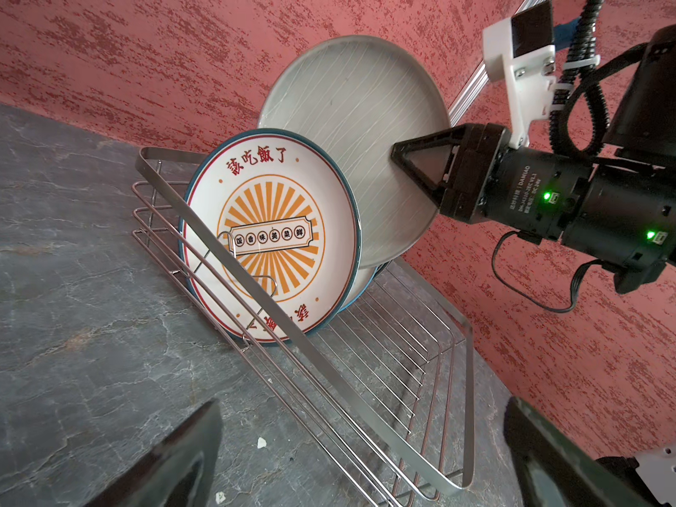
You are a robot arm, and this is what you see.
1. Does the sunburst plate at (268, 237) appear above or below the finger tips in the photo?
Above.
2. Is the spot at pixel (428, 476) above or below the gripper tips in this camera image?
Below.
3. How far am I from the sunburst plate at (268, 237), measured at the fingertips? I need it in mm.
238 millimeters.
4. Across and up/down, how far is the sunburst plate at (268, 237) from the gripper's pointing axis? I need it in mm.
96 millimeters to the left, 34 millimeters down.
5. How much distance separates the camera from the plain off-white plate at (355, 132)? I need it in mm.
288 millimeters.
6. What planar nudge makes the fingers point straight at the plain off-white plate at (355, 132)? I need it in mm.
4 millimeters to the left, 59 millimeters up.
